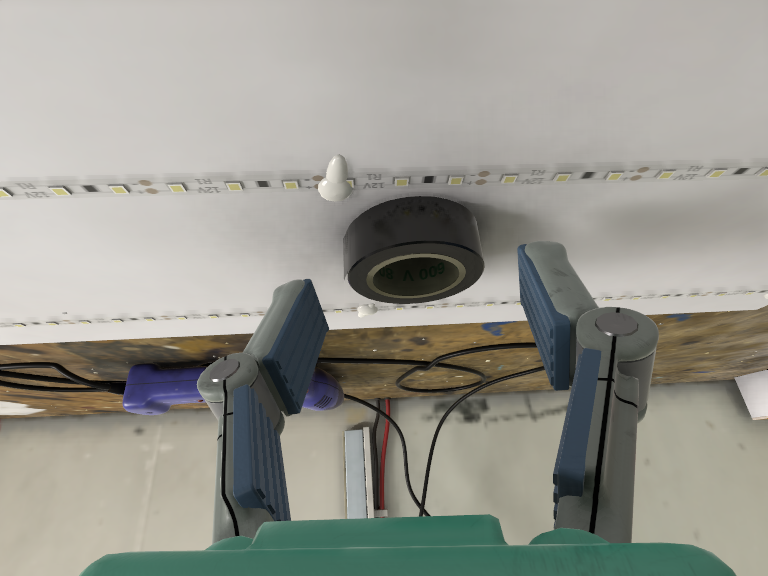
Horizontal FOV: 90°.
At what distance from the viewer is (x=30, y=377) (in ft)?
1.101

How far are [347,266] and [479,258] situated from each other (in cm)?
4.5

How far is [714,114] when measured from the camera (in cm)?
10.2

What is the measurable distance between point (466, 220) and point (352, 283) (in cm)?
4.6

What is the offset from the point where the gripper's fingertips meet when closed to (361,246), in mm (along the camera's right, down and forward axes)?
(-17, -19, 0)

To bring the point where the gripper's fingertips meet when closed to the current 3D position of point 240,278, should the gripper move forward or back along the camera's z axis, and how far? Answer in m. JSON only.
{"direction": "forward", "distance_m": 0.044}

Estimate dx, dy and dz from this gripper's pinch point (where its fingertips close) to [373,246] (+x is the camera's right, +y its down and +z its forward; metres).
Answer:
(-0.013, -0.019, -0.004)

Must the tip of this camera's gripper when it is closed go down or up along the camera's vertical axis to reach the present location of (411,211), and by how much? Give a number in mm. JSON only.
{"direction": "up", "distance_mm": 30}

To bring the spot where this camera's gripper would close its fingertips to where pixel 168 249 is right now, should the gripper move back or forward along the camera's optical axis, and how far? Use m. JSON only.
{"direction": "forward", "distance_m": 0.020}

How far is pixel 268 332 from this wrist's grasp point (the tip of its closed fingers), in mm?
47

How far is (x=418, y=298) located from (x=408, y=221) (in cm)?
4.4

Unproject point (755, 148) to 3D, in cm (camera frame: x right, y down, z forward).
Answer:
(11.0, -4.1, 11.4)

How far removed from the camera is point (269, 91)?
8.8 cm

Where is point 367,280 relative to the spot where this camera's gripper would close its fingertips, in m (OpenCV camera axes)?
(-0.016, -0.008, 0.012)

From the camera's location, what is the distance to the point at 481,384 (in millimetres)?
507

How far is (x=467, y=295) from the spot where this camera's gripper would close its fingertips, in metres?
0.083

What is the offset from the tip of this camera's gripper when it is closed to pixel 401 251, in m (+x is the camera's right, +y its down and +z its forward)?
(-0.004, -0.017, -0.005)

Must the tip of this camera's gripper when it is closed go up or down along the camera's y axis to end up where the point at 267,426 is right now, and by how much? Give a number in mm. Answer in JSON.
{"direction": "down", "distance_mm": 29}

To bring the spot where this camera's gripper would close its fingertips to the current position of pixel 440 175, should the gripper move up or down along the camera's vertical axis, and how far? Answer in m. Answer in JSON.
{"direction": "up", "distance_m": 0.039}

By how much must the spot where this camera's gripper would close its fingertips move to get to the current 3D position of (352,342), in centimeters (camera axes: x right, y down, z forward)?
(-3.5, 3.8, 18.1)
